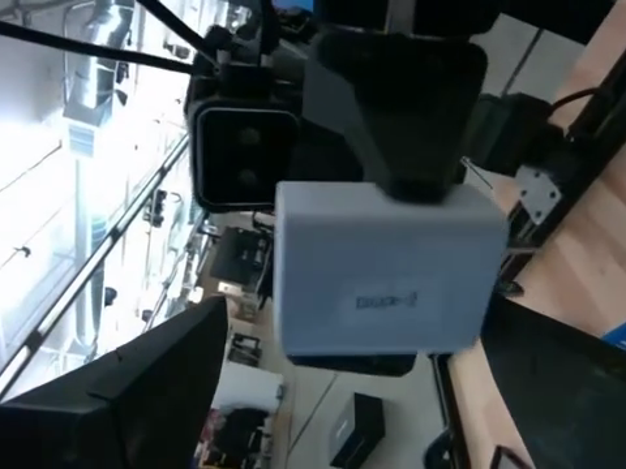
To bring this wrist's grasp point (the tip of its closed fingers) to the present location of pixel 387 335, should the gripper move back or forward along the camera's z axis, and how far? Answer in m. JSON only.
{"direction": "back", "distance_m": 0.020}

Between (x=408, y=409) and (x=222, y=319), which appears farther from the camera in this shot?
(x=408, y=409)

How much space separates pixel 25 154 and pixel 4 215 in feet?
1.77

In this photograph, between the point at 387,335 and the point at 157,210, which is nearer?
the point at 387,335

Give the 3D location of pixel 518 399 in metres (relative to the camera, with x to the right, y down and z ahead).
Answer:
(0.044, 0.035, 0.088)

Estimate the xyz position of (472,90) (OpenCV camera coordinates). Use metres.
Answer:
(0.046, -0.042, 0.122)

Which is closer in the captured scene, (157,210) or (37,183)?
(37,183)

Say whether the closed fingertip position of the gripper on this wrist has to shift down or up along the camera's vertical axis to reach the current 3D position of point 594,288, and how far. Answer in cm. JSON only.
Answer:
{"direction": "down", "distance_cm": 3.7}

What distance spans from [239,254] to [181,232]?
1.45 m

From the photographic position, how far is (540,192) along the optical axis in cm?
53.5

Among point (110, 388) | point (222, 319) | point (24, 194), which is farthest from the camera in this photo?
point (24, 194)

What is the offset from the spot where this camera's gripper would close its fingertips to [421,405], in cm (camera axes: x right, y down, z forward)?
(60.4, 94.9, 225.4)

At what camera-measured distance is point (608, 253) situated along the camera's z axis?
43.5 centimetres

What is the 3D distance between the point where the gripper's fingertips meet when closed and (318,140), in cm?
8.7

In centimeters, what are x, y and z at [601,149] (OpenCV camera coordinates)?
(32.3, -9.6, 46.6)

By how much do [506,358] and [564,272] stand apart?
0.47 meters

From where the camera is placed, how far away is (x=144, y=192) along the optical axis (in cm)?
487.1

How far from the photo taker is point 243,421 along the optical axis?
5.88 metres

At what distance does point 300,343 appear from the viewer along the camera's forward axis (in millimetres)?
88

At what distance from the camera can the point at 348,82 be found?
12.2 cm

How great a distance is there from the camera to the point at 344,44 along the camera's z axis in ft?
0.43

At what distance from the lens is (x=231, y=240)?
4.39 m

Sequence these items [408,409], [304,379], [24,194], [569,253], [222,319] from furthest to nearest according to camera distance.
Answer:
[304,379], [24,194], [408,409], [569,253], [222,319]

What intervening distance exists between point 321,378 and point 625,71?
4.36 m

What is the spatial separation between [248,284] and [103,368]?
4154 mm

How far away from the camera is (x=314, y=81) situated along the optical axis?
137 millimetres

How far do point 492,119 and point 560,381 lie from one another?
439mm
